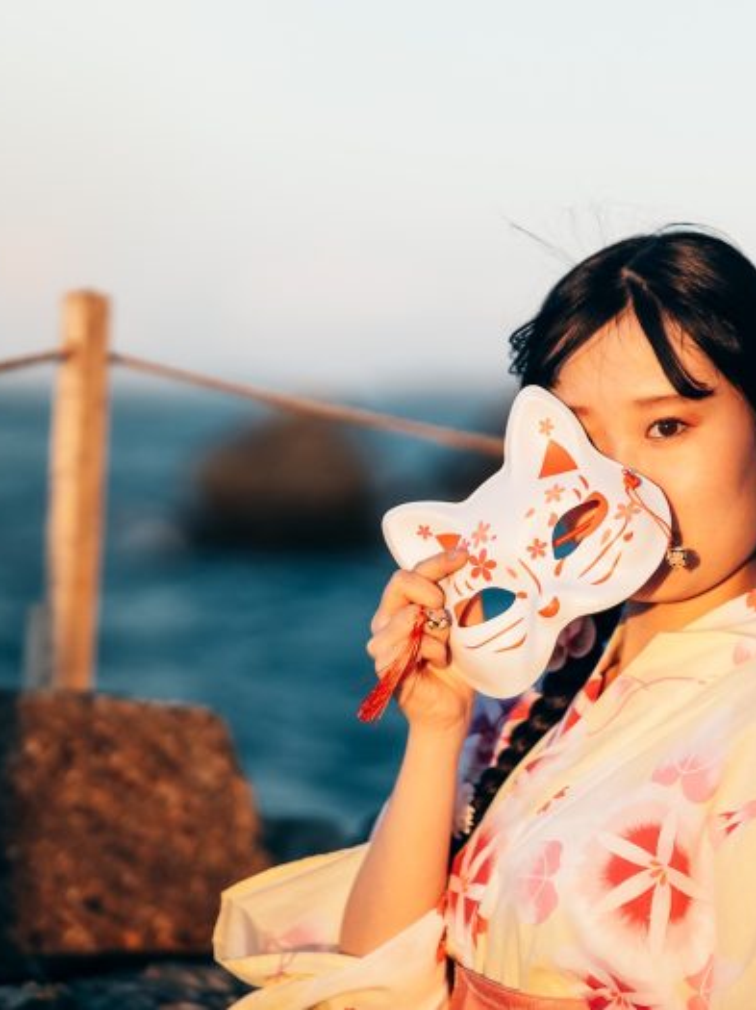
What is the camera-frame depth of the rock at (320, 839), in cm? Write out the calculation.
Opposite edges: (262, 838), (365, 838)
Real size across the line of sight ≈ 25.3 cm
Size in the image = 365 - 262 = 103 px
Focal length ≈ 1650 px
Depth = focal length * real size / size in the image = 1650 * 25.3 / 103 = 405.3 cm
